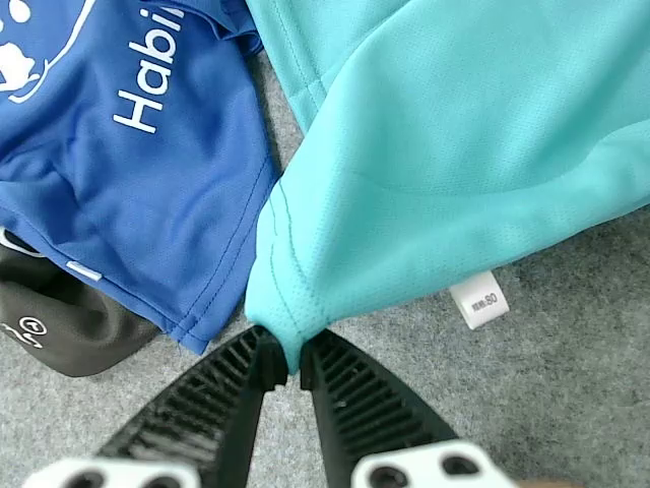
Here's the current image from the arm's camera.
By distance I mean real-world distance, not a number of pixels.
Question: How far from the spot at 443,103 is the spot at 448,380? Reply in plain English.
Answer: Straight-line distance, the spot at 448,380 to the spot at 443,103: 0.118 m.

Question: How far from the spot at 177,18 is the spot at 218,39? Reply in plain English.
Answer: Straight-line distance, the spot at 218,39 to the spot at 177,18: 0.020 m.

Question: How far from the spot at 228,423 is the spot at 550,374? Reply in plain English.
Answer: Straight-line distance, the spot at 550,374 to the spot at 228,423: 0.157 m.

